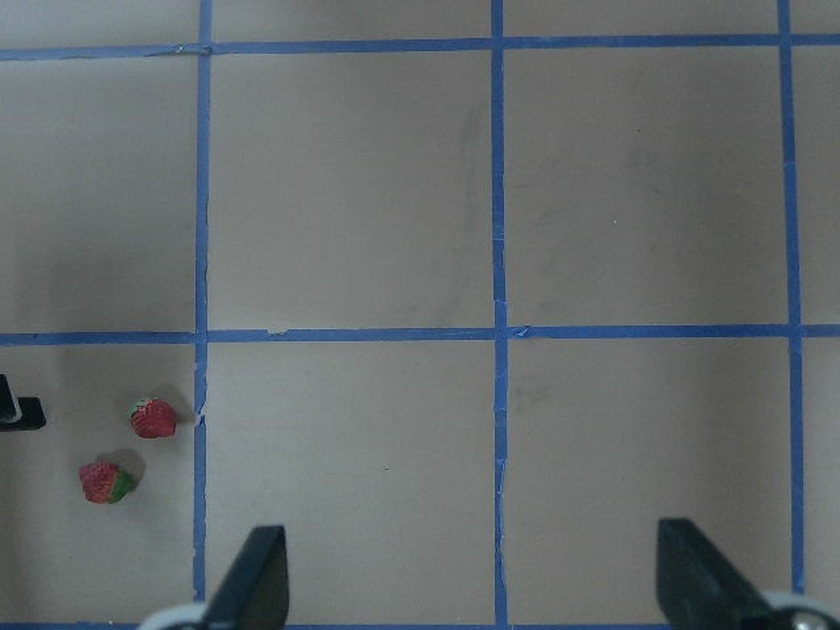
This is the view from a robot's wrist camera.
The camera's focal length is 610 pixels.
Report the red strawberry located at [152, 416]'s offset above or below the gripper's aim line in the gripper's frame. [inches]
Move 2.0 inches down.
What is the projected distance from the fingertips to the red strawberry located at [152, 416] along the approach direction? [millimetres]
301 millimetres ahead.
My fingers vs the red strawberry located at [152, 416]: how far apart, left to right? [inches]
Roughly 8.7 inches to the left.
